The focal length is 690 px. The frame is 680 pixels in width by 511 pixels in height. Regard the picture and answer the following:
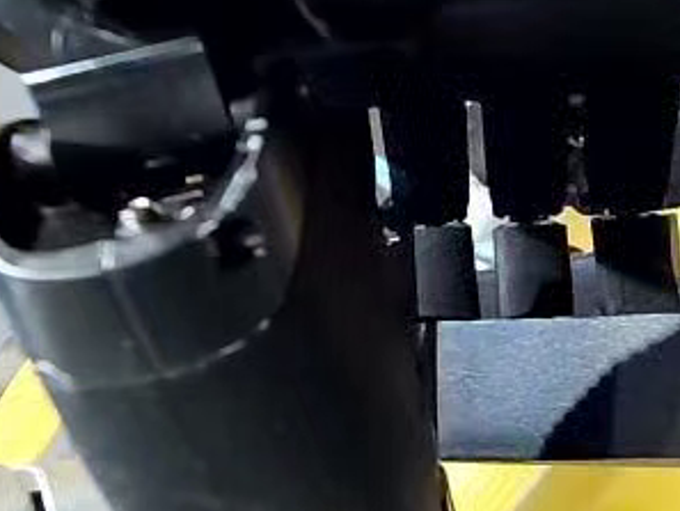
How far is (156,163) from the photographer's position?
6.6 cm

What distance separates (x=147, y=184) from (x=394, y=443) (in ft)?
0.124

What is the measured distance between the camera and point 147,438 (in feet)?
0.221

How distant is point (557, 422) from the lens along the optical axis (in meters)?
0.092

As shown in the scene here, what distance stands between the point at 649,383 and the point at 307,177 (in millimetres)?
55

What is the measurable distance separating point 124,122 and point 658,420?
2.92 inches

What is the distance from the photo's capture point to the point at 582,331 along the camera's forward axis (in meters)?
0.091

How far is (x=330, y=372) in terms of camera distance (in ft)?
0.231

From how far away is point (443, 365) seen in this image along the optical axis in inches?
3.89

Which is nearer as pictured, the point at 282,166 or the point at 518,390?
the point at 282,166

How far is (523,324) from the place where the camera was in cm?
9.5

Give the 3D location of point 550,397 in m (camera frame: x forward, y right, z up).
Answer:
(0.093, 0.030, -0.020)

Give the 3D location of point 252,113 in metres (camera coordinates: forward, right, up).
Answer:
(0.064, -0.007, 0.013)

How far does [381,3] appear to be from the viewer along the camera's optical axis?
60mm

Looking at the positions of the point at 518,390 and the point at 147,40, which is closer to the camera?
the point at 147,40

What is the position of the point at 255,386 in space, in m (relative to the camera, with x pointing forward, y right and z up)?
(0.067, -0.008, -0.012)

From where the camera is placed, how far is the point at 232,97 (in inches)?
2.57

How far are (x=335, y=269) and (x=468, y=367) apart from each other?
36mm

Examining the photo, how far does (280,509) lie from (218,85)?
43 millimetres
